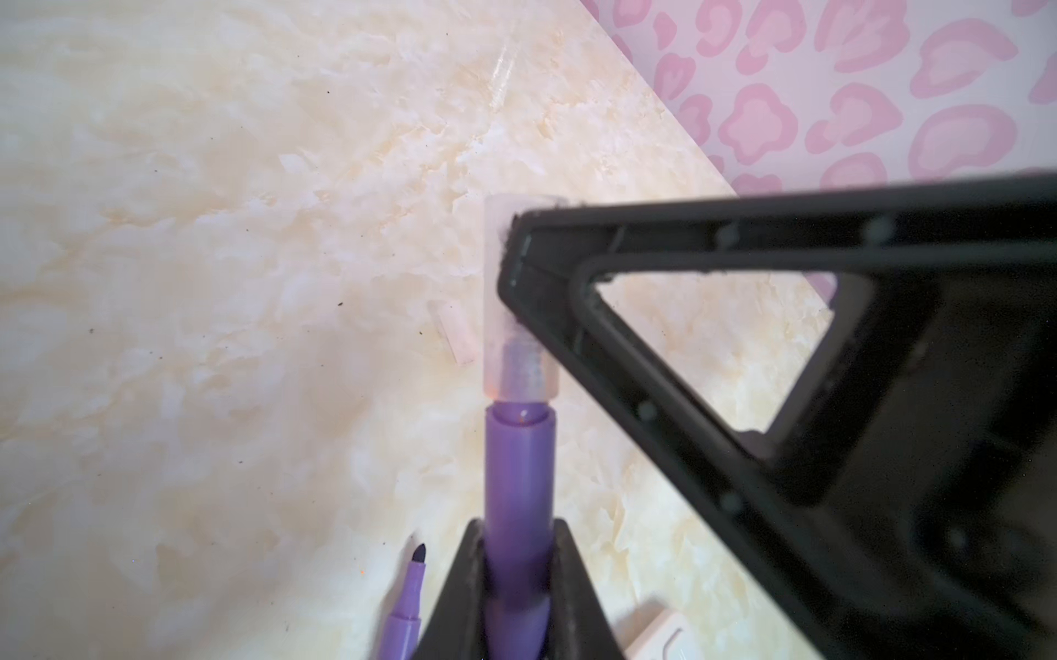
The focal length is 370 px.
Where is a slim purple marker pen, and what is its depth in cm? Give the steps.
Location: (523, 489)
Opposite edges: (485, 427), (554, 428)
Size in the image = √((554 − 485)² + (428 − 427)²) = 69 px
Physical size ≈ 1.4 cm
Depth = focal length × physical size ÷ size in the image = 370 × 1.4 ÷ 69 = 7.5 cm
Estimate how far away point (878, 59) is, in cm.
39.4
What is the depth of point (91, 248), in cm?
17.0
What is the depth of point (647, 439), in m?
0.056
